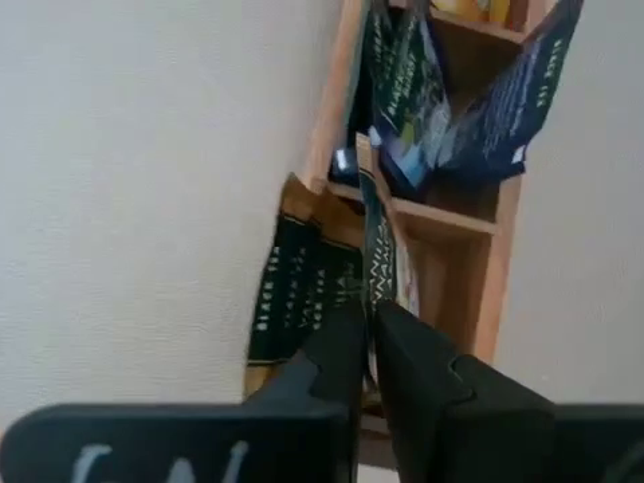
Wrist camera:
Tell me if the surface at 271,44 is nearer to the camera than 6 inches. no
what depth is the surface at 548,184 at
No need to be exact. Depth: 8 inches.
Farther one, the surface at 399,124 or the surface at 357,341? The surface at 399,124 sits farther back.
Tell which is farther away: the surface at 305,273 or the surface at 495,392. I think the surface at 305,273.
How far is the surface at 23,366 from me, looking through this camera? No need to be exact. Depth: 7 inches.
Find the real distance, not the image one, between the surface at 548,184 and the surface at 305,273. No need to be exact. Around 6 inches, point to point.
